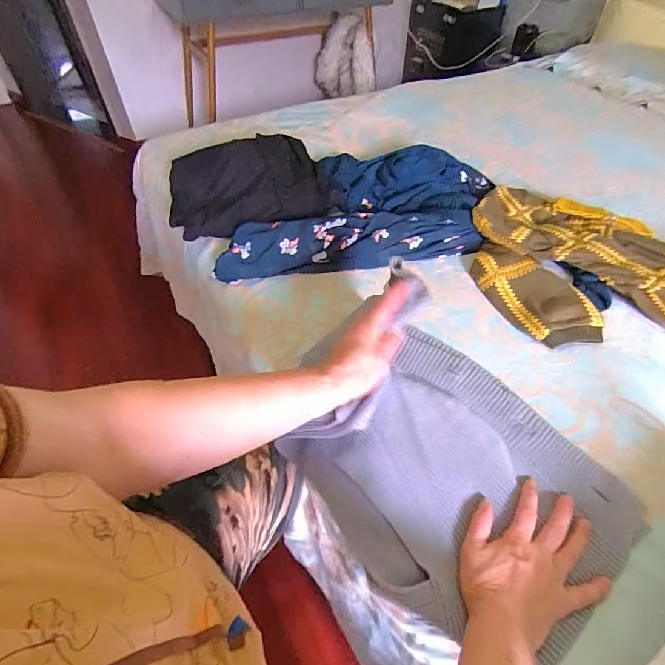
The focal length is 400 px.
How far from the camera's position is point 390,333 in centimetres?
49.6

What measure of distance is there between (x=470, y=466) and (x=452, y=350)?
17.9 cm

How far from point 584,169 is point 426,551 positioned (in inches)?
40.28

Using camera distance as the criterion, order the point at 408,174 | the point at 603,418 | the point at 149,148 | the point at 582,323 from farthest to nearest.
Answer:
the point at 149,148 → the point at 408,174 → the point at 582,323 → the point at 603,418

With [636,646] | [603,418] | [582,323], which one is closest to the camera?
[636,646]

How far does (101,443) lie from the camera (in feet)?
1.176

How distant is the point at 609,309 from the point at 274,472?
2.001ft

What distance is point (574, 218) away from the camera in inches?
31.19

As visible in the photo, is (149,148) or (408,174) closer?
(408,174)

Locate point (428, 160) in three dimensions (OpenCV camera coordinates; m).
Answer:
(0.226, -0.403, 0.894)

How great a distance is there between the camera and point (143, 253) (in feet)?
4.340

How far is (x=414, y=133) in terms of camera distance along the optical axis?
3.646ft

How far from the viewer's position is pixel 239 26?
5.273 feet

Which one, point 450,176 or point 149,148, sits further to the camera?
point 149,148

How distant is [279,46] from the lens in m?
2.125

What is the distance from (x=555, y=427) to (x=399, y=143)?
83.4 centimetres

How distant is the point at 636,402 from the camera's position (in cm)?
56.1

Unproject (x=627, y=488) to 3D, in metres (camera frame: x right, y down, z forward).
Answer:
(0.361, 0.190, 0.478)

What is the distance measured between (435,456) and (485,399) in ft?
0.386

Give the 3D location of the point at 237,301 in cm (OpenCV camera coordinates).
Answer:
(-16.6, -5.6, 70.9)

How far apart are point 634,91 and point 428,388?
1.552 meters

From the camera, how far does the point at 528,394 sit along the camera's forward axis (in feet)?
1.849
